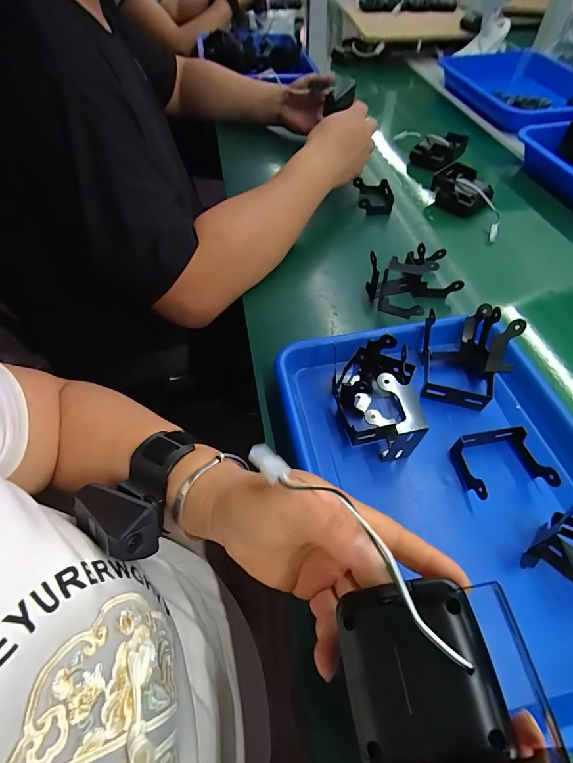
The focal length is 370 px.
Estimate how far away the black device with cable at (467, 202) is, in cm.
57.5
